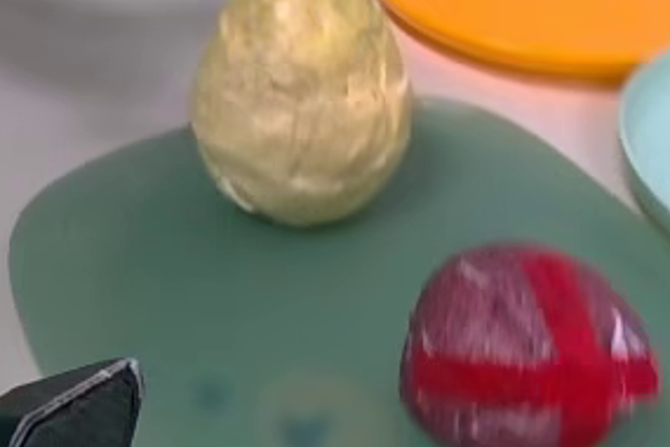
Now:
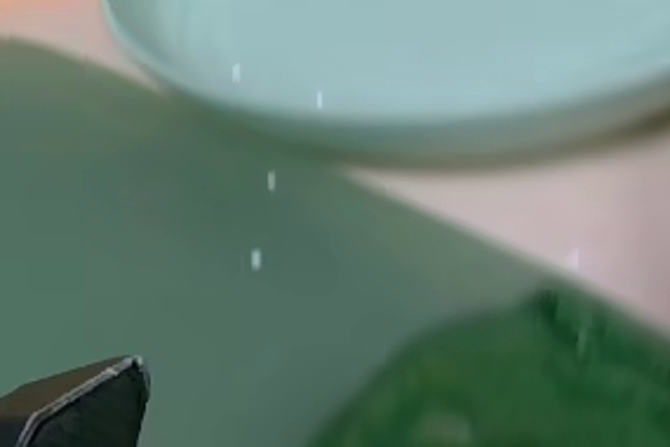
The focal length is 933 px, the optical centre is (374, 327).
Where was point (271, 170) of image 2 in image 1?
out of view
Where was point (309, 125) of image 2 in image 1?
out of view
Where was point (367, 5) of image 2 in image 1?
out of view
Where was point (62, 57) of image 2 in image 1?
[554, 152]
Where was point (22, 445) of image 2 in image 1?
on the gripper
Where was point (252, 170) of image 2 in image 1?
out of view
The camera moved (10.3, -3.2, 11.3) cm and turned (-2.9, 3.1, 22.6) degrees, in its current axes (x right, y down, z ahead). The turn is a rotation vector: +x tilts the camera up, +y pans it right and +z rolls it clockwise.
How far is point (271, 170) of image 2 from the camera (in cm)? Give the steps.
Same point in image 1: out of view, so can't triangulate
Depth by eye ≈ 20.5 cm
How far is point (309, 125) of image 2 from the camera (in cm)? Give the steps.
Same point in image 1: out of view, so can't triangulate
Depth by eye ≈ 19.8 cm
